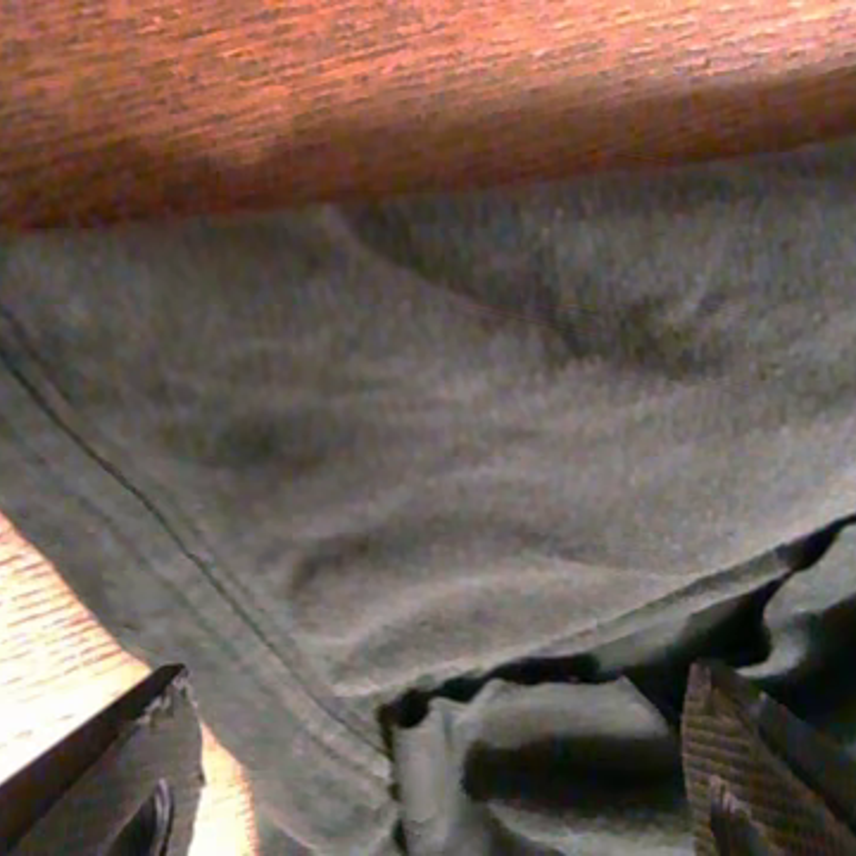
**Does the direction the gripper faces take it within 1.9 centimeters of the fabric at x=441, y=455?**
Yes.

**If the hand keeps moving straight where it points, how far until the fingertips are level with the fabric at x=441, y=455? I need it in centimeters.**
5.0

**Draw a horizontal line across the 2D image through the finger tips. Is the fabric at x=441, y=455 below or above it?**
Above.

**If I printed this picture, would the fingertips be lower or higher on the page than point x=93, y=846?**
Higher.

